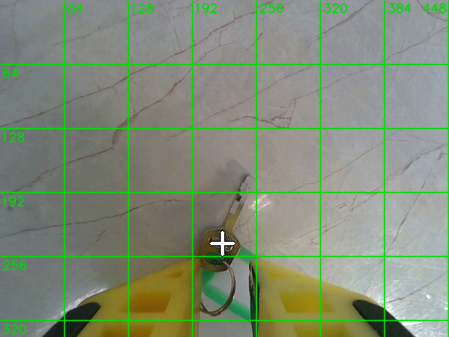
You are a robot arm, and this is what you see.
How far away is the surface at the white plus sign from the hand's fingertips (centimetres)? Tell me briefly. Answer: I estimate 1.0 cm.
